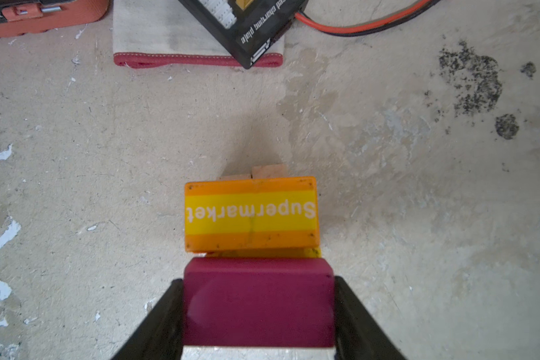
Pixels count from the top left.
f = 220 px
how much sideways and how much vertical for the gripper to target the charging plate at <246, 13>
(in centimeters) Round it. Answer: Go 0 cm left and 11 cm up.
how far is the magenta block at <259, 298> away from the gripper tips
(in centimeters) Round it. Answer: That's about 2 cm.
Looking down the gripper's axis, how far ahead of the tips is the charging plate at <246, 13>, in centimeters? Round it. Answer: 12 cm.
